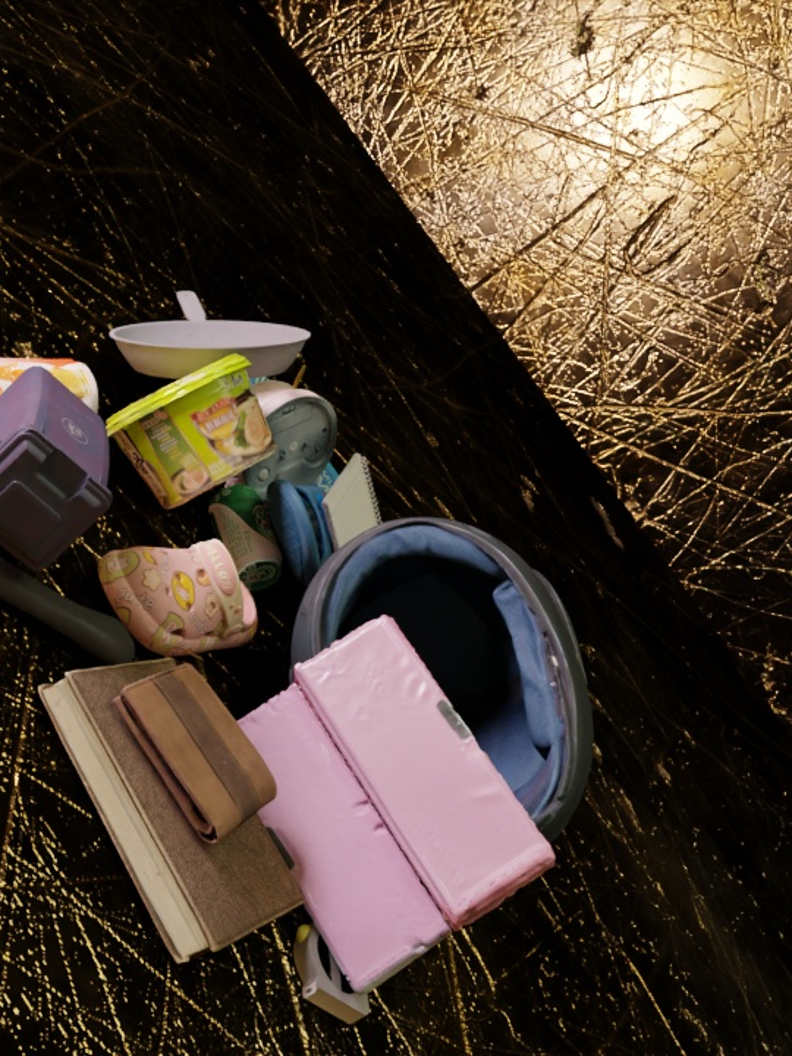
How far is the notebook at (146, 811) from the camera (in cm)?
96.2
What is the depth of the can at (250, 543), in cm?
126.8
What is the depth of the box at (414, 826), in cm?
99.6
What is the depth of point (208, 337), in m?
1.404
